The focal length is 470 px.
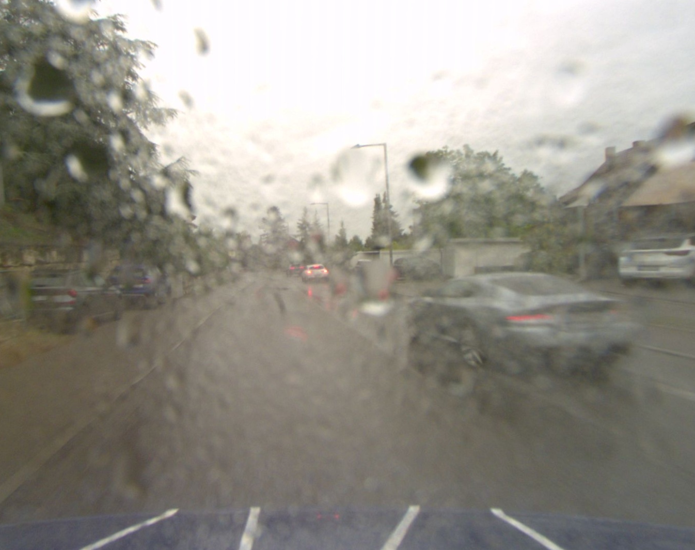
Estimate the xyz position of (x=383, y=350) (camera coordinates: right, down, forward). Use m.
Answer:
(0.54, 1.40, 9.01)

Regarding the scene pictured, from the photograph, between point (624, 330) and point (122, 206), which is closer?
point (624, 330)

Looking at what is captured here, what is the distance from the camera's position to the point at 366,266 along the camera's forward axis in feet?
142

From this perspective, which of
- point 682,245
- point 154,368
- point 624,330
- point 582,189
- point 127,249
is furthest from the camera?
point 582,189

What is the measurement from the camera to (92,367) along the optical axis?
714cm

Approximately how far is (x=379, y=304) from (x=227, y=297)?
967 centimetres

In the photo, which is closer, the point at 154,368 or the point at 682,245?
the point at 154,368

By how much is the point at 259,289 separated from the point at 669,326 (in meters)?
28.4

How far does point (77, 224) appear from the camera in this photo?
19.6 m

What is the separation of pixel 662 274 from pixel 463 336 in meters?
11.4

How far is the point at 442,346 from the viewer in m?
7.97

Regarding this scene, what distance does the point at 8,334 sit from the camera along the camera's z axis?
7269 millimetres

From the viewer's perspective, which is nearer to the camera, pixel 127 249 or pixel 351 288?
pixel 127 249

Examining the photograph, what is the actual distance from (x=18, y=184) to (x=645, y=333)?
27758 millimetres

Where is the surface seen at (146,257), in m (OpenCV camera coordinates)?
(-9.84, -0.85, 21.23)

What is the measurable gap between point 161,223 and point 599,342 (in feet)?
70.1

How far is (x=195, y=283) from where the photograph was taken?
27.9 m

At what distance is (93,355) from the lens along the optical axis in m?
8.20

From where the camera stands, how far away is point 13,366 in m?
6.69

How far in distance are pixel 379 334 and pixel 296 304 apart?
8.21m

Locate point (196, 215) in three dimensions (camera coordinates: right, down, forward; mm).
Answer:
(-23006, -8820, 66680)

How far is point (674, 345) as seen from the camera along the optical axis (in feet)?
15.7

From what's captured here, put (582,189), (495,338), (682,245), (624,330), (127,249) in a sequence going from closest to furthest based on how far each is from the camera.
(624,330)
(495,338)
(682,245)
(127,249)
(582,189)
